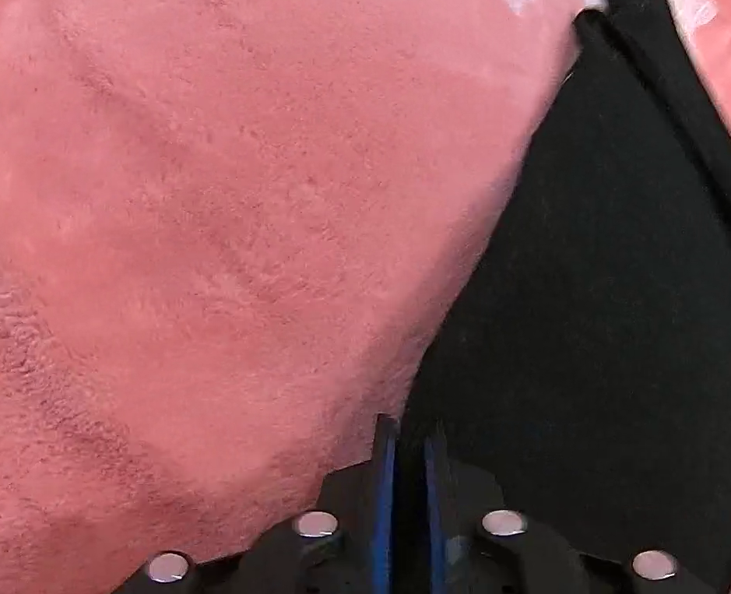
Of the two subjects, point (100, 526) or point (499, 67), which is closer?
point (100, 526)

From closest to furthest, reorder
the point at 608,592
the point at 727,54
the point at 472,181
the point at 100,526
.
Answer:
the point at 608,592, the point at 100,526, the point at 472,181, the point at 727,54

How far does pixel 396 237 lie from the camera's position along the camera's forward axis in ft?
0.481

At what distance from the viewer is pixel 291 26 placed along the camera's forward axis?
14.9 centimetres

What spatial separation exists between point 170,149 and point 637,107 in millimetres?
268

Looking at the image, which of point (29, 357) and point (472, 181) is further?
point (472, 181)

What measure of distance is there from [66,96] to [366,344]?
115 millimetres

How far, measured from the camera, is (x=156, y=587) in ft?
0.197

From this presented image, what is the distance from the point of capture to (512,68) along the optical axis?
196 millimetres

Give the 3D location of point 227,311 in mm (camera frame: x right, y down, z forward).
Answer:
(-36, 3, 123)

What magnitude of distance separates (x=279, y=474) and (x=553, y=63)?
0.742 ft

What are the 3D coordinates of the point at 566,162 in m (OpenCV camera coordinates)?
(0.088, -0.060, 0.195)

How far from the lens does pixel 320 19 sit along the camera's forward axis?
0.156m

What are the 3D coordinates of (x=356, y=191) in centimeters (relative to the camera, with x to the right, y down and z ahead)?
(-0.3, -3.2, 14.5)

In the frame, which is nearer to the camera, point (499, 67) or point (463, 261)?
point (463, 261)

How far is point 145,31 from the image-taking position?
126 millimetres

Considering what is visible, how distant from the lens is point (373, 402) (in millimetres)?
133

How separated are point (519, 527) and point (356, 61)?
0.499ft

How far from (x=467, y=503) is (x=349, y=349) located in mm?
59

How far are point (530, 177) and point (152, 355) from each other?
0.493 ft

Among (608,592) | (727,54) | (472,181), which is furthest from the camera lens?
(727,54)

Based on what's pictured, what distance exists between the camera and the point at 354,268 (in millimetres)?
139

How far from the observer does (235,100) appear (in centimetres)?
13.6
